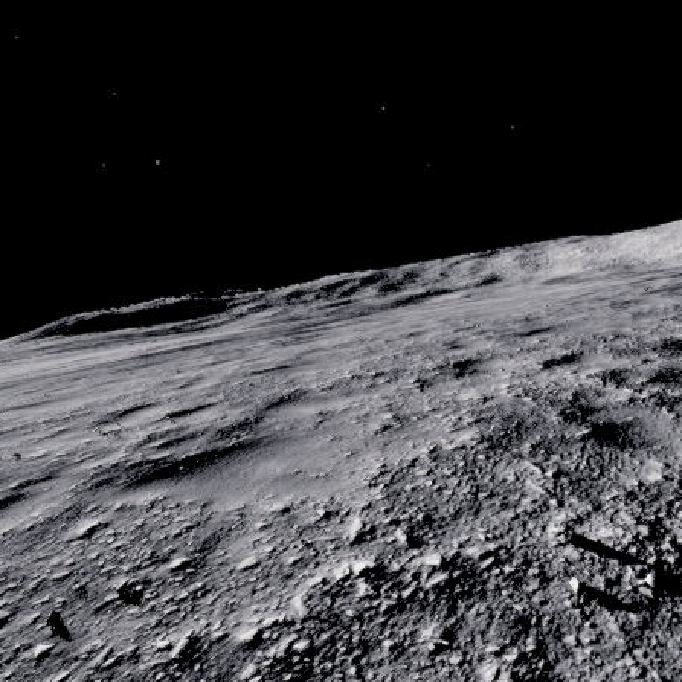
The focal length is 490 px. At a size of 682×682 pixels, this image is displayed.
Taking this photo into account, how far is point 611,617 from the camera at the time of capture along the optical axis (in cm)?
179

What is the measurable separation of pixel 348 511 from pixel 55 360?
25378 millimetres

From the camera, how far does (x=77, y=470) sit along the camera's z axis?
3883mm

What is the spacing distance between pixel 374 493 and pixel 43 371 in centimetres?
1788

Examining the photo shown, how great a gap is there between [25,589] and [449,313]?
12.7 meters

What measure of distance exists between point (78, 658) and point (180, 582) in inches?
19.0

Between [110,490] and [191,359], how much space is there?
8974mm

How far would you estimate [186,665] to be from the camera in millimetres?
1750

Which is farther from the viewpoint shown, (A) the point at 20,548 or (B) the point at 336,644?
(A) the point at 20,548

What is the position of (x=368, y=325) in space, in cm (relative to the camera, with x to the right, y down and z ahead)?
(71, -46, 1416)

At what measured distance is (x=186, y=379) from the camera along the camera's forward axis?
8.19 meters

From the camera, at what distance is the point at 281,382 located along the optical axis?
6563mm

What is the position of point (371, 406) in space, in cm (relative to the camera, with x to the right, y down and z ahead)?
(25, 60, 464)

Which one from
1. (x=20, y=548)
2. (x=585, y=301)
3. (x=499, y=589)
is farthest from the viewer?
(x=585, y=301)

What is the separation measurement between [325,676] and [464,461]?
66.9 inches

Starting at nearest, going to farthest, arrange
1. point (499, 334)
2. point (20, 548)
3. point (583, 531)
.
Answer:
point (583, 531), point (20, 548), point (499, 334)

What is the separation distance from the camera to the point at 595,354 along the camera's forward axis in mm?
5516

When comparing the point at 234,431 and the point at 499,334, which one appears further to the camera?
the point at 499,334

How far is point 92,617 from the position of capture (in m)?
2.05

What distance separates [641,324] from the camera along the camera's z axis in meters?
7.03

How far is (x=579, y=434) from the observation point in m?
3.32

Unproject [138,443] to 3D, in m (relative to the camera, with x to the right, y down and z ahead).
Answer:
(-1.90, 0.95, 4.47)

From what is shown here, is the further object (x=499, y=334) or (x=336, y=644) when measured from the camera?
(x=499, y=334)
